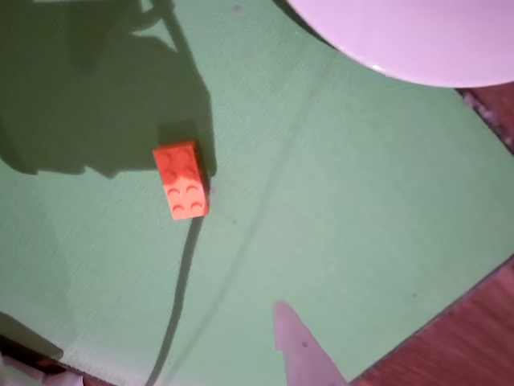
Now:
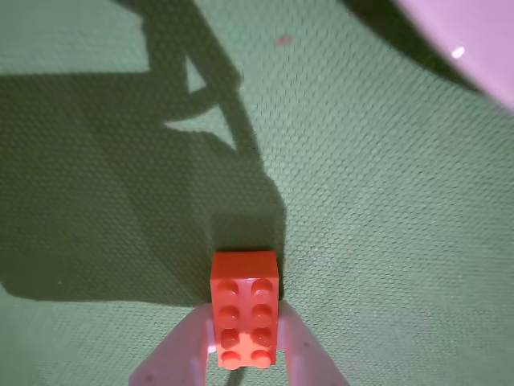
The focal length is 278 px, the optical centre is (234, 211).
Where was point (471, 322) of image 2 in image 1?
[352, 208]
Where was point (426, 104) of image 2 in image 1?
[312, 53]
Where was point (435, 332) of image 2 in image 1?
[329, 214]
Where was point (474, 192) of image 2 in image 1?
[342, 111]
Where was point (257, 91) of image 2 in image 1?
[222, 34]
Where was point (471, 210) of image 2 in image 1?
[341, 123]
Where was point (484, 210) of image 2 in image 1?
[350, 124]
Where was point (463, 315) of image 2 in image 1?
[346, 202]
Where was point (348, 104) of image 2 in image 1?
[271, 48]
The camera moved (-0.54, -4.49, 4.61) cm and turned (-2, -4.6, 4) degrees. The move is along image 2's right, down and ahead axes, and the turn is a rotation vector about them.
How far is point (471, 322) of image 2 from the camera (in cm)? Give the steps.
Match in image 1: (352, 208)
Lens distortion: small
Without the rotation = (352, 208) rotated by (2, 4.6, -4) degrees = (379, 189)
Shift in y = 189 - 322 = -133 px
Pixels from centre = 189 - 211 = -22 px
Depth = (focal length · move down - pixels from centre · move ahead) / shift = (278 · (-4.49) - (-22) · 4.61) / (-133) = (-1248.22 - (-101.42)) / (-133) = -1146.8 / (-133) = 8.6 cm
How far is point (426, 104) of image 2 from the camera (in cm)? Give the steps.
Match in image 1: (312, 53)
Lens distortion: small
Without the rotation = (312, 53) rotated by (2, 4.6, -4) degrees = (326, 30)
Shift in x = 326 - 426 = -100 px
Pixels from centre = 326 - 234 = 92 px
Depth = (focal length · move right - pixels from centre · move ahead) / shift = (278 · (-0.54) - 92 · 4.61) / (-100) = (-150.12 - 424.12) / (-100) = -574.24 / (-100) = 5.7 cm
